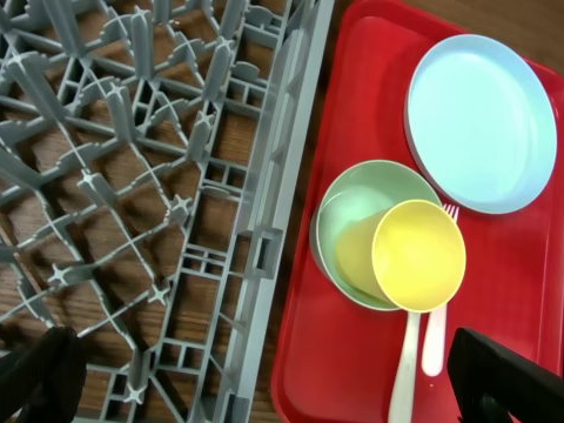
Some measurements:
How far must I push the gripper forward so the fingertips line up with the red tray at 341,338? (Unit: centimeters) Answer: 17.9
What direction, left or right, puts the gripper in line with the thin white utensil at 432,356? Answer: right
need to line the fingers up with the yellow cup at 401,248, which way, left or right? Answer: right
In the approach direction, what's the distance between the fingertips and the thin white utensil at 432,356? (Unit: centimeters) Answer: 18.2
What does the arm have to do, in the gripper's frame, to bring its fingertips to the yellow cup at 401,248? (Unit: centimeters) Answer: right: 11.3 / down: 9.6 / forward: 20.3
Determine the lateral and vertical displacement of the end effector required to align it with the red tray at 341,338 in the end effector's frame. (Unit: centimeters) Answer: right: 6.5 / down: 17.3
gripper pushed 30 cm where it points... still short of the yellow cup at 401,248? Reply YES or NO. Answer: NO
